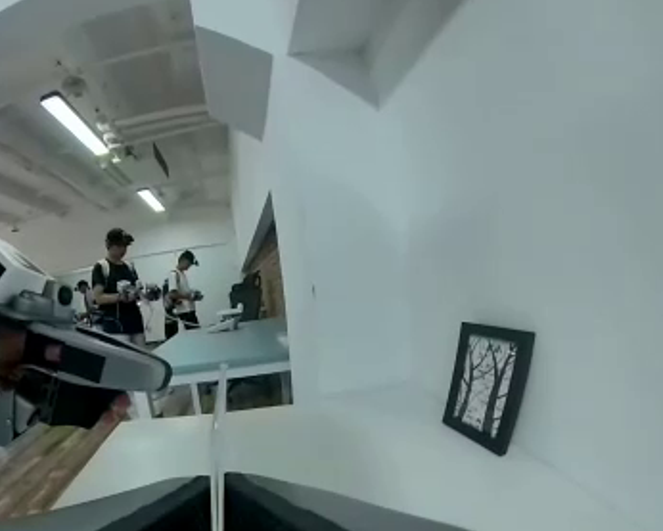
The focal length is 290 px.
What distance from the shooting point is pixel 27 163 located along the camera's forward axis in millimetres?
2313

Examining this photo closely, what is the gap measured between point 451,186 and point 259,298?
2.58 m

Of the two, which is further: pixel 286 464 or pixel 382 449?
pixel 382 449

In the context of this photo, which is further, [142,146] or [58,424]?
[142,146]

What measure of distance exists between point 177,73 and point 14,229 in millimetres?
3910

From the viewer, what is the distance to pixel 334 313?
0.55 meters

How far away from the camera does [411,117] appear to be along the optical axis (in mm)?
534

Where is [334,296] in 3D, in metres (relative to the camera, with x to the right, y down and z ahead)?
(0.007, 0.056, 0.557)

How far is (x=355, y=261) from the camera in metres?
0.57

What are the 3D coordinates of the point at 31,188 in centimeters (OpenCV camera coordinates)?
(-401.4, -141.5, 273.7)

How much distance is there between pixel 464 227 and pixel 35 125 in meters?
3.85

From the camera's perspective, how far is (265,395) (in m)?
2.38

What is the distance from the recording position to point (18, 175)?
237.2cm

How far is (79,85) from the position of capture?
6.186ft

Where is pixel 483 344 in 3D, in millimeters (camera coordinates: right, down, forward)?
(211, 96, 396)

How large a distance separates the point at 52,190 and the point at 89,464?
189.15 inches

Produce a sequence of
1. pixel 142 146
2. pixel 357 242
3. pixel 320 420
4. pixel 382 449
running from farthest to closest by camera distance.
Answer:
pixel 142 146 → pixel 357 242 → pixel 320 420 → pixel 382 449

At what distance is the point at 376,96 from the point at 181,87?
2.87 metres

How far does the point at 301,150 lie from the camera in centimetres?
57.2

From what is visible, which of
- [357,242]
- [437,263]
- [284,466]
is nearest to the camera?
[284,466]

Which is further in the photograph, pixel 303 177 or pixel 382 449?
pixel 303 177

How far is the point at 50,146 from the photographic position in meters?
2.41

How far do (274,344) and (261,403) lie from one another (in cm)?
137.7
